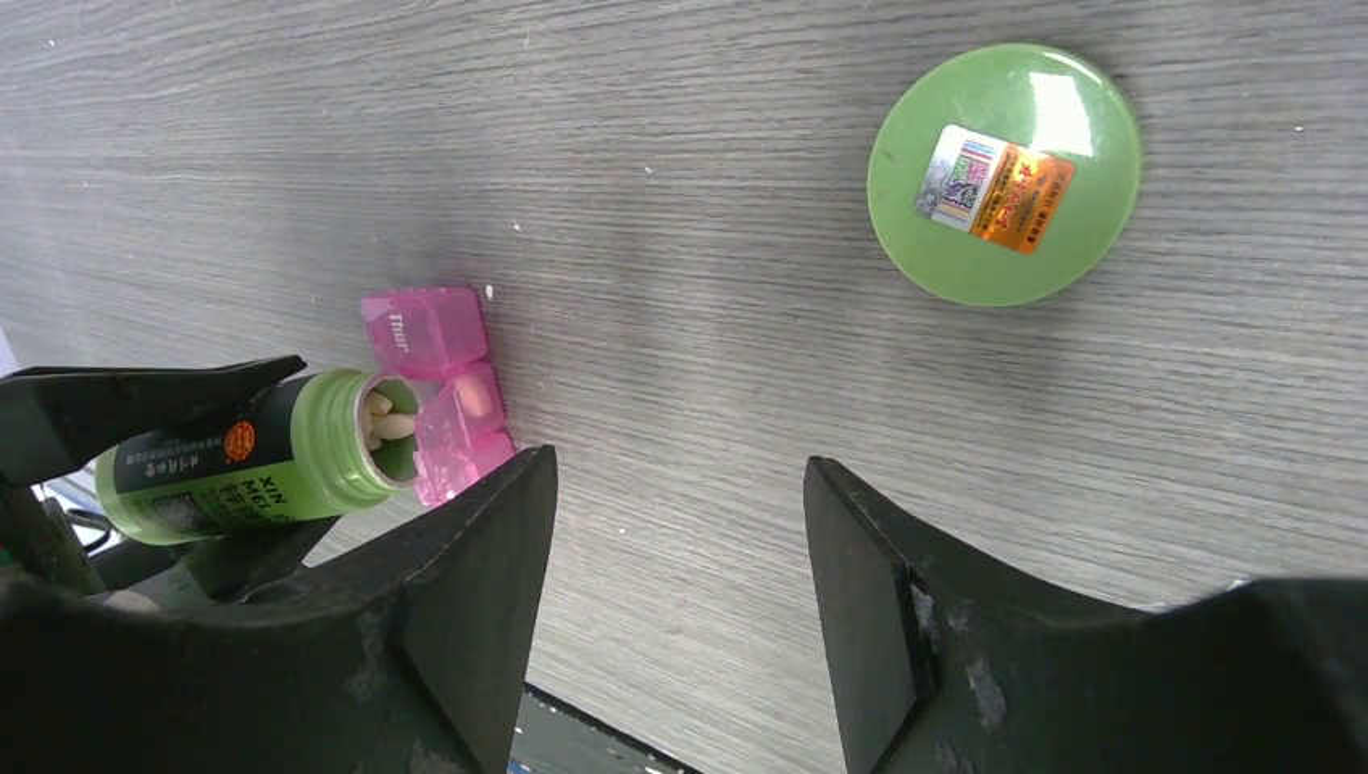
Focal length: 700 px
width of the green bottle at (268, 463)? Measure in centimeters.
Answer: 3.9 centimeters
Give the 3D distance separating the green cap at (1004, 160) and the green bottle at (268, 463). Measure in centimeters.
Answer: 22.1 centimeters
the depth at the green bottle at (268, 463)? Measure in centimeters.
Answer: 21.8 centimeters
